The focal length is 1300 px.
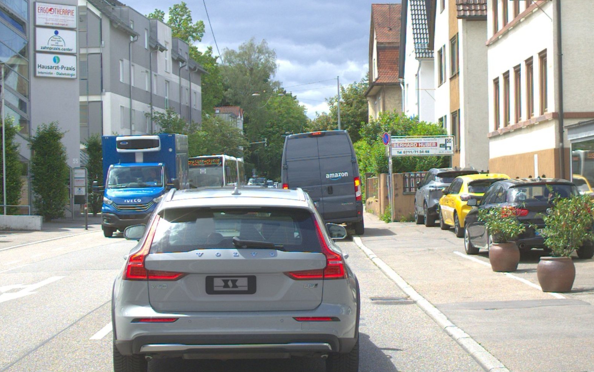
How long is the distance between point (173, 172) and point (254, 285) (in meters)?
32.3

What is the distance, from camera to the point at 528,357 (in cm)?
1106

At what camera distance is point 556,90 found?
3254cm

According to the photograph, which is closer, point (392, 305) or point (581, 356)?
point (581, 356)

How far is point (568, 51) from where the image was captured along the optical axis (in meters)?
30.8

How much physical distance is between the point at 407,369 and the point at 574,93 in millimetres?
21004

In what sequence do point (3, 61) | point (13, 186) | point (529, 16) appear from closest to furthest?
point (529, 16)
point (13, 186)
point (3, 61)

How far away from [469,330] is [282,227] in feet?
10.8

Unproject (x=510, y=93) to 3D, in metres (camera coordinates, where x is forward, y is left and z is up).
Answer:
(39.72, -6.54, 2.83)

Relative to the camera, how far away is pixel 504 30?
40163 mm

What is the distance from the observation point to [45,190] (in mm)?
52115

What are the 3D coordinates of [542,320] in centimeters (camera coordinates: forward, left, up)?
(1382, -262, -142)

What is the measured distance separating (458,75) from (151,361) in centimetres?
4444

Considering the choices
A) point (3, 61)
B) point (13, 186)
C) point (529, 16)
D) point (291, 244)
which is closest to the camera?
point (291, 244)

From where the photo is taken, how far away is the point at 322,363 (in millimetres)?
9347

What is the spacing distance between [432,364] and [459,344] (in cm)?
149

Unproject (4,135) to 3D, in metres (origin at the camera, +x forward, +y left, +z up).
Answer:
(45.45, 10.25, 1.74)

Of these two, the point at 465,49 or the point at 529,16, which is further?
the point at 465,49

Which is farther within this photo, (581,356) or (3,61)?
(3,61)

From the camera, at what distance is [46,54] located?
55271 millimetres

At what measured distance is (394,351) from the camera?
38.9 ft

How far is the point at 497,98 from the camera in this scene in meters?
46.7

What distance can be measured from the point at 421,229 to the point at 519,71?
612cm
